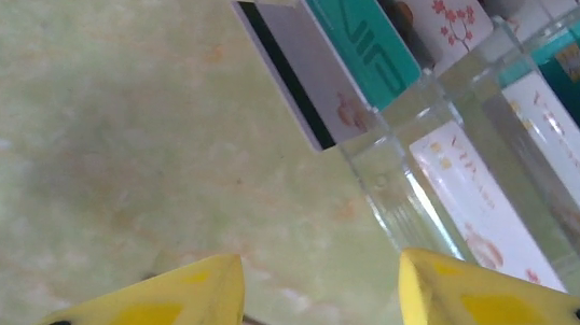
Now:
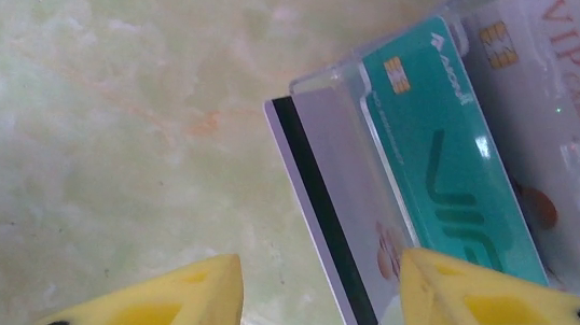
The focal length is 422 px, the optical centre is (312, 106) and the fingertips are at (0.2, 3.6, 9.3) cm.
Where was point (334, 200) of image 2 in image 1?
[294, 68]
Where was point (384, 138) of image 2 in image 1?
[318, 15]
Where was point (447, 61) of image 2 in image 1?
out of view
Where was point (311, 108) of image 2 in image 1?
[273, 14]
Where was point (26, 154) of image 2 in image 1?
[99, 102]
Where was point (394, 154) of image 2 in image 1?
[326, 23]
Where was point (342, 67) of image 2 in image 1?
out of view
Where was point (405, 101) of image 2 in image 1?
out of view
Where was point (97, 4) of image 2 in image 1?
out of view
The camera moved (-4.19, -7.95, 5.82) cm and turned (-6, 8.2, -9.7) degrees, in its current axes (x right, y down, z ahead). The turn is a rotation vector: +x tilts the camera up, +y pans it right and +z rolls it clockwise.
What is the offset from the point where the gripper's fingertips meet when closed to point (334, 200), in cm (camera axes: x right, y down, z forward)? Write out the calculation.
In image 1: (294, 68)
Lens distortion: small
Corrected for the turn = (294, 68) rotated by (6, -8.2, 9.7) degrees = (243, 14)
Parallax in y = 14 − 200 = -186 px
Pixels from centre = 14 − 106 = -92 px
Depth = (focal length × move down − pixels from centre × move ahead) ÷ parallax = (422 × (-7.95) − (-92) × 5.82) ÷ (-186) = (-3354.9 − (-535.44)) ÷ (-186) = -2819.46 ÷ (-186) = 15.2 cm
Right of the camera = (x − centre x) × depth ÷ focal length = (334 − 312) × 15.2 ÷ 422 = 0.8 cm
Down from the camera = (y − centre y) × depth ÷ focal length = (200 − 106) × 15.2 ÷ 422 = 3.4 cm
Offset = (right, down, depth) − fingertips = (0.8, 3.4, 15.2) − (0.2, 3.6, 9.3) = (0.6, -0.2, 5.9) cm
If I closed now, would that point be between the fingertips? no
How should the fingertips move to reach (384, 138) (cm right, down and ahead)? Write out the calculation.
In image 1: (318, 15)
Lens distortion: small
Corrected for the turn = (318, 15) rotated by (6, -8.2, 9.7) degrees = (277, -36)
Parallax in y = -36 − 138 = -174 px
Pixels from centre = -36 − 106 = -142 px
Depth = (focal length × move down − pixels from centre × move ahead) ÷ parallax = (422 × (-7.95) − (-142) × 5.82) ÷ (-174) = (-3354.9 − (-826.44)) ÷ (-174) = -2528.46 ÷ (-174) = 14.5 cm
Right of the camera = (x − centre x) × depth ÷ focal length = (384 − 312) × 14.5 ÷ 422 = 2.5 cm
Down from the camera = (y − centre y) × depth ÷ focal length = (138 − 106) × 14.5 ÷ 422 = 1.1 cm
Offset = (right, down, depth) − fingertips = (2.5, 1.1, 14.5) − (0.2, 3.6, 9.3) = (2.3, -2.5, 5.2) cm
If I closed now, would that point be between the fingertips? no
